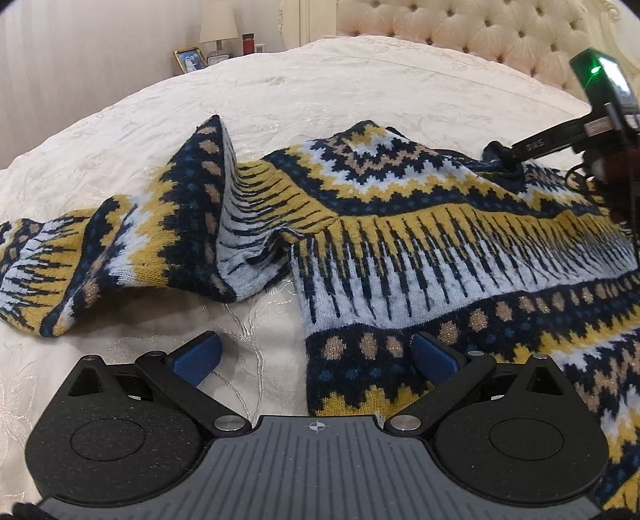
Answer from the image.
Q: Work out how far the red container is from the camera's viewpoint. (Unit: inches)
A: The depth of the red container is 43.3 inches.
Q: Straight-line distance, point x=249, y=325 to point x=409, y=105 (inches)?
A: As the crow flies, point x=249, y=325 to point x=409, y=105 is 16.4 inches.
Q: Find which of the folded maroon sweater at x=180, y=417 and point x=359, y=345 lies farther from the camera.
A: The camera can't see the folded maroon sweater from here.
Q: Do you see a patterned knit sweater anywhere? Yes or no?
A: yes
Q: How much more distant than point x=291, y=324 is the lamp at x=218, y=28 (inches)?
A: Subtracting the depth of point x=291, y=324 from that of the lamp at x=218, y=28 gives 36.2 inches.
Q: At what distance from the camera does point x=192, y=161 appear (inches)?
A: The camera is separated from point x=192, y=161 by 5.6 inches.
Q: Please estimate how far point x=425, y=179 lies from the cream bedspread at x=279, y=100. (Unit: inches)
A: Taking depth into account, point x=425, y=179 and the cream bedspread at x=279, y=100 are 10.4 inches apart.
